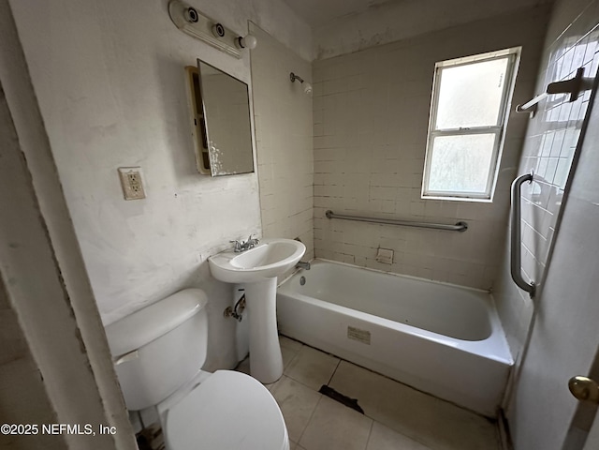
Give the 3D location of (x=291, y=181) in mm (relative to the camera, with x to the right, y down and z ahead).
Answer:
(-64, -352, 1909)

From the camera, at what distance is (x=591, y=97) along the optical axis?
0.79 metres

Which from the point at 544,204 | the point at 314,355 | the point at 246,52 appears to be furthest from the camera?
the point at 314,355

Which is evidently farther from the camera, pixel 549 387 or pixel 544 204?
pixel 544 204

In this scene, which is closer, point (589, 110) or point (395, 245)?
point (589, 110)

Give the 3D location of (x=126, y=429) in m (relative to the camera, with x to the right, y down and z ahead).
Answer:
(-0.23, 0.28, 0.32)

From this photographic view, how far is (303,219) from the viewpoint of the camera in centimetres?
216

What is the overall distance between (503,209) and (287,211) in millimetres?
1496

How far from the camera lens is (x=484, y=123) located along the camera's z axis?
1.63m

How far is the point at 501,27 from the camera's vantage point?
4.60 ft

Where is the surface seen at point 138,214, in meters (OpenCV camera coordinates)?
(-0.67, -0.04, 0.98)

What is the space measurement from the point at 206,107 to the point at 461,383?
6.42 feet

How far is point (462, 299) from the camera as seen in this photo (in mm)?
1767

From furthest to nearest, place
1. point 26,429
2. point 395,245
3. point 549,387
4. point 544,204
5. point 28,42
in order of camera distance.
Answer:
point 395,245, point 544,204, point 549,387, point 28,42, point 26,429

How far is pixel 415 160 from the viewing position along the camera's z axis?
1792mm

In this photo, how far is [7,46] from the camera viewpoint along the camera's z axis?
0.69 feet

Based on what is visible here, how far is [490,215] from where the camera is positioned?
1622 mm

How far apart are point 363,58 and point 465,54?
0.66 meters

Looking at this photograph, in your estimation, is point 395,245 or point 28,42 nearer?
point 28,42

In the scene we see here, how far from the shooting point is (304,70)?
1.91 m

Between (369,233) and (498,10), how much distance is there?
1609 mm

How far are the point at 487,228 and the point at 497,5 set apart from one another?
1.34 meters

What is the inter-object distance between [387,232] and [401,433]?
1313 millimetres
